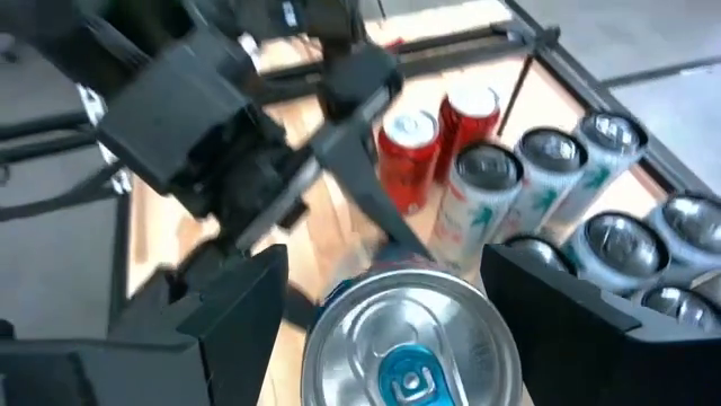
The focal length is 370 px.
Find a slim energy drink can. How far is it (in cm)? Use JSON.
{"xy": [487, 169], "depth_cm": 29.0}
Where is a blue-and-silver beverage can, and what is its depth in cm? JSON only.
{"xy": [411, 345], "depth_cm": 7.8}
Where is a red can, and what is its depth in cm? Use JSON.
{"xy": [409, 141], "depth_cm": 35.0}
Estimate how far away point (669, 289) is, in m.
0.230
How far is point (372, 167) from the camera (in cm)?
17.6
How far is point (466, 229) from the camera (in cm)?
31.9
